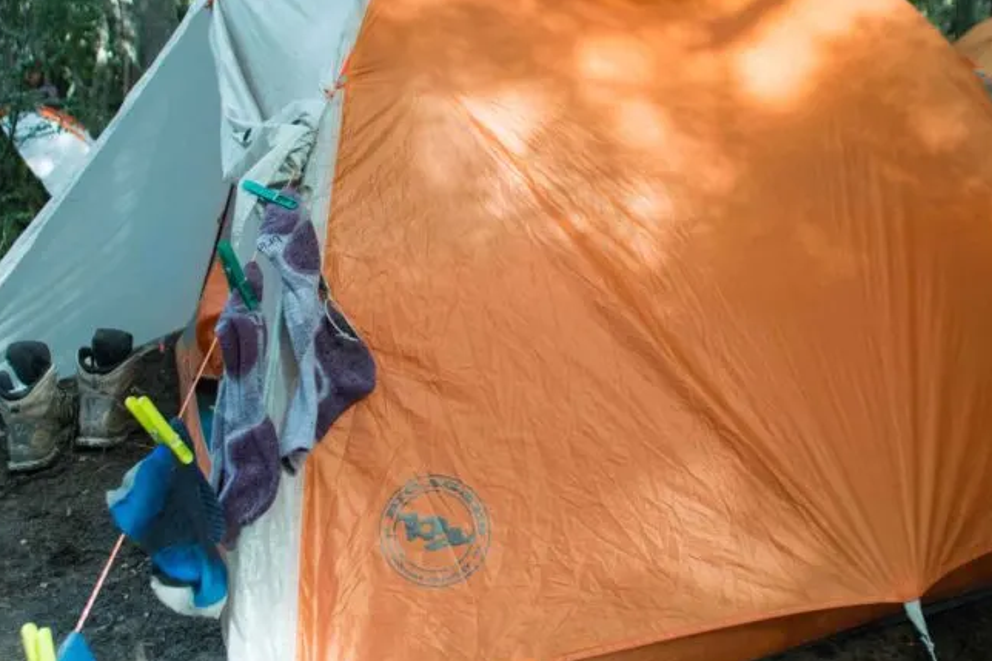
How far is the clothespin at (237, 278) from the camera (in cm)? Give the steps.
Opposite edges: (219, 241), (254, 309)
True span ≈ 19.9 cm
Span in pixels = √((254 − 219)² + (309 − 241)²) = 76 px
Focal length ≈ 880 px
Distance from the camera = focal length × true span / span in pixels = 880 × 19.9 / 76 = 230.4 cm
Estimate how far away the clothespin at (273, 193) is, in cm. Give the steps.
Opposite edges: (240, 185), (298, 205)
True span ≈ 16.6 cm
Span in pixels = √((298 − 240)² + (205 − 185)²) = 61 px
Distance from the camera = focal length × true span / span in pixels = 880 × 16.6 / 61 = 239.5 cm
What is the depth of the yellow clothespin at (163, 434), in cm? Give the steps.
Opposite edges: (130, 395), (190, 464)
True span ≈ 19.7 cm
Span in pixels = √((190 − 130)² + (464 − 395)²) = 91 px
Distance from the camera = focal length × true span / span in pixels = 880 × 19.7 / 91 = 190.5 cm
